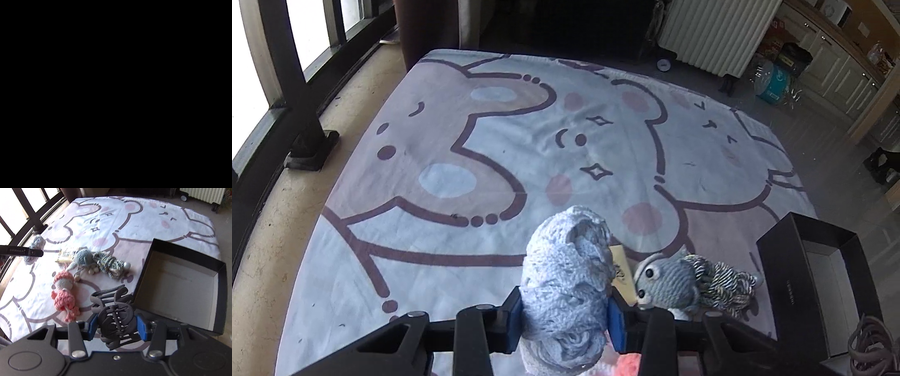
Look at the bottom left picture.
The z-distance from the camera to the grey-blue knitted toy at pixel (84, 257) is 32 cm.
As far as I can tell, the pink crocheted doll at pixel (64, 292) is 29 cm from the camera.
The open black box at pixel (220, 285) sits 24 cm from the camera.
